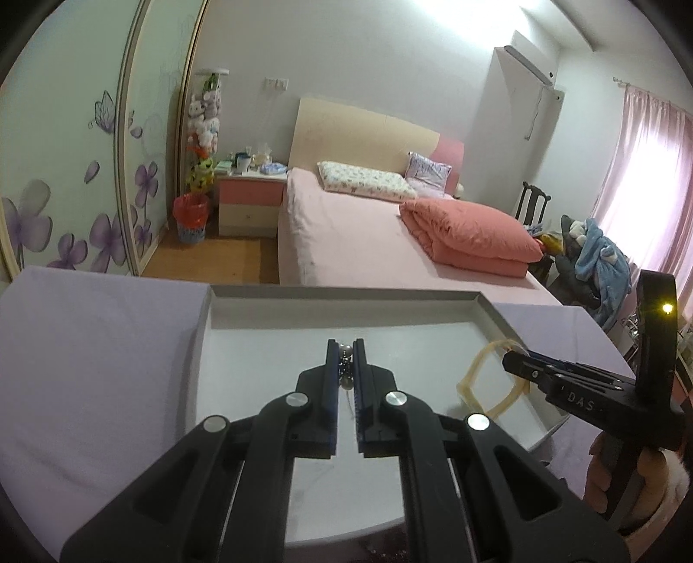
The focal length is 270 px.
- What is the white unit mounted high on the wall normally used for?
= Cooling or heating the room
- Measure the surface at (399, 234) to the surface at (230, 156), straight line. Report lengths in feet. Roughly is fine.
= 5
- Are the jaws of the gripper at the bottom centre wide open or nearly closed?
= Nearly closed
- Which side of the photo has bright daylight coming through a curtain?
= The right side
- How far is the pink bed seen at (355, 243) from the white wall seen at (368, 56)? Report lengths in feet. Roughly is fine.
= 5
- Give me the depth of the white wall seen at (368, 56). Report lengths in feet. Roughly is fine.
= 5
